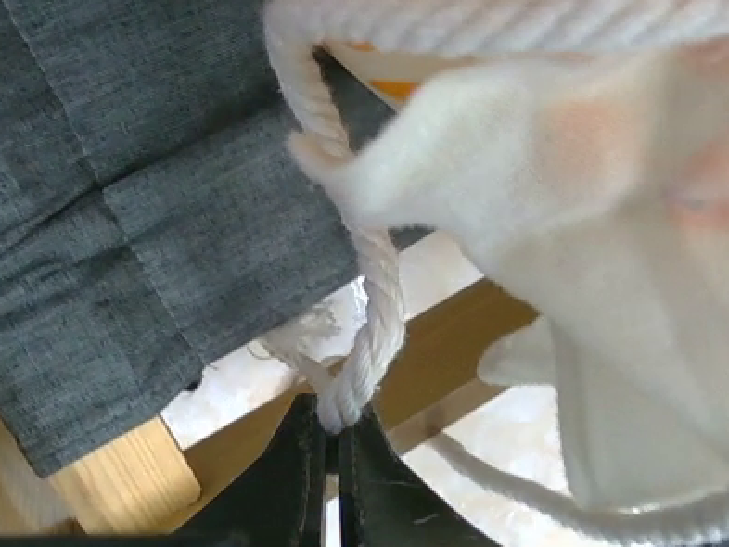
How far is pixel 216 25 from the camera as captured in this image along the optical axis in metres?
0.180

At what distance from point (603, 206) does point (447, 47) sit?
0.033 m

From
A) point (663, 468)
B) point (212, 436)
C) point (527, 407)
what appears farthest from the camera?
point (527, 407)

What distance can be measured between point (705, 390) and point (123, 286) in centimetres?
13.5

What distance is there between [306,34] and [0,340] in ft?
0.384

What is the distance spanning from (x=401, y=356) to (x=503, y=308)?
0.116 feet

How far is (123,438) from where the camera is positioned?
0.599 feet

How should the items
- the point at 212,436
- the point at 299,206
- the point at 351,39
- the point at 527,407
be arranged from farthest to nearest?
1. the point at 527,407
2. the point at 212,436
3. the point at 299,206
4. the point at 351,39

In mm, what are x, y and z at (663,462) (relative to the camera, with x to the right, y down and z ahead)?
(43, 28, 105)

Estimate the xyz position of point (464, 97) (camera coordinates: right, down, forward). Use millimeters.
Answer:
(11, -20, 84)

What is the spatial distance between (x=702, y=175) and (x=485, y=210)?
2.6cm

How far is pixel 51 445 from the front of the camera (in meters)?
0.174

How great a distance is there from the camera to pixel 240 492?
91mm

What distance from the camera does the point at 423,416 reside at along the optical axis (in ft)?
0.643

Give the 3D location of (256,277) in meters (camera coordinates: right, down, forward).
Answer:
(-0.030, 0.001, 0.199)

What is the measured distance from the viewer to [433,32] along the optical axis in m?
0.074

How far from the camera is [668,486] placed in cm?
10.6

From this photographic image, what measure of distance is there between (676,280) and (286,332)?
13.8 centimetres

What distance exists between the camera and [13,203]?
0.530 ft

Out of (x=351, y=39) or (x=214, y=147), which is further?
(x=214, y=147)

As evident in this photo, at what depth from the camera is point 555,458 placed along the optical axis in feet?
1.174

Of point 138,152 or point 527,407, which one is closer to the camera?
point 138,152
